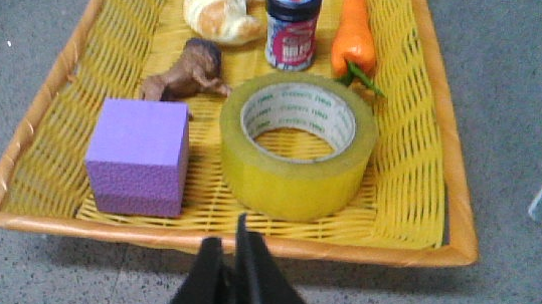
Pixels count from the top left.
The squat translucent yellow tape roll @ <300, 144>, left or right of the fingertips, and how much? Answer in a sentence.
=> The horizontal offset in the image from the tool tip to the squat translucent yellow tape roll @ <300, 144> is 0.057m right.
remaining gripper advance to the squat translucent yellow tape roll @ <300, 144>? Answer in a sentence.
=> Looking down the gripper's axis, the fingertips are behind the squat translucent yellow tape roll @ <300, 144> by 0.277m.
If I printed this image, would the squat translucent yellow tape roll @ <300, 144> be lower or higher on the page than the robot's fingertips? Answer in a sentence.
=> In the image, the squat translucent yellow tape roll @ <300, 144> appears higher than the robot's fingertips.
